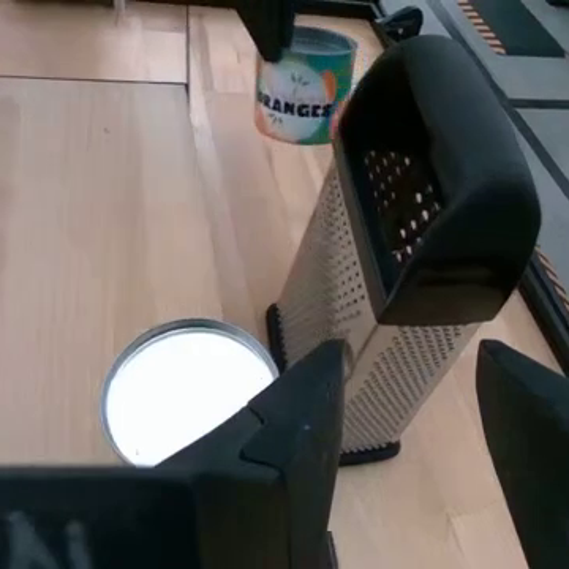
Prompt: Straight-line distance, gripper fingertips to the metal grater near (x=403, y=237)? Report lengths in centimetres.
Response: 9.4

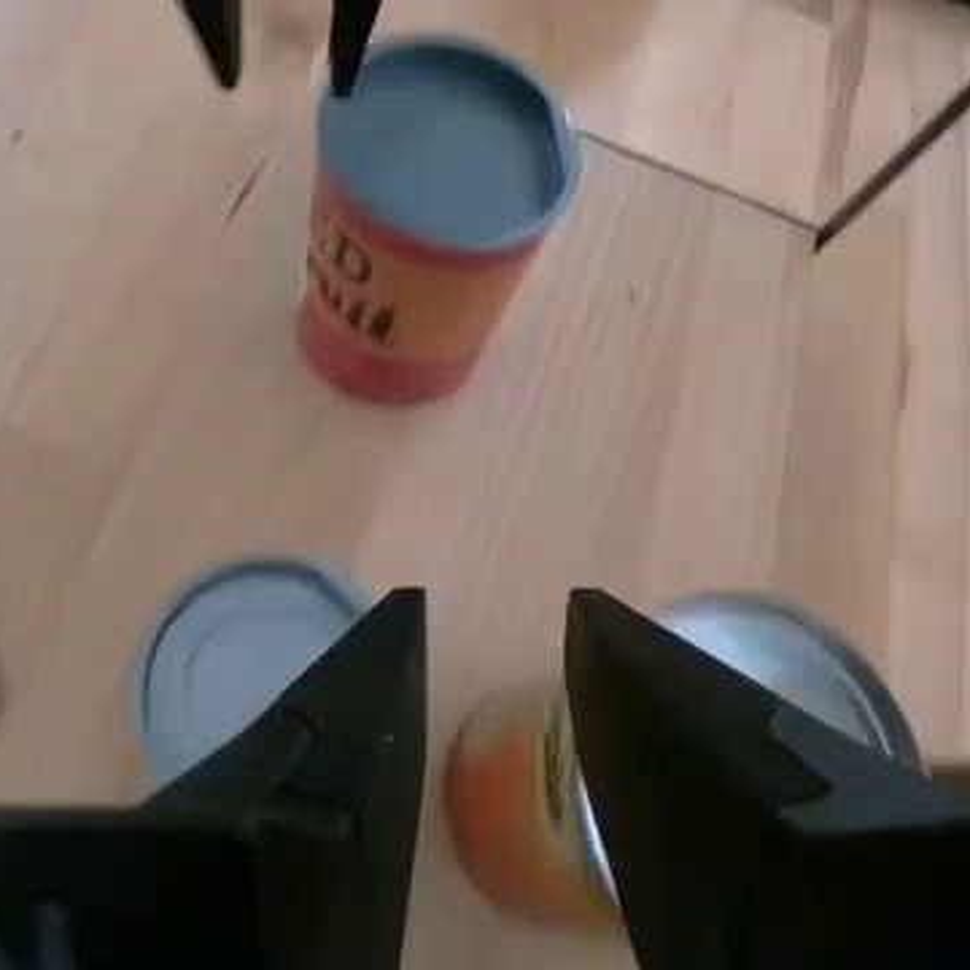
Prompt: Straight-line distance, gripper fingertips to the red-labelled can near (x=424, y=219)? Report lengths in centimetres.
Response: 12.4

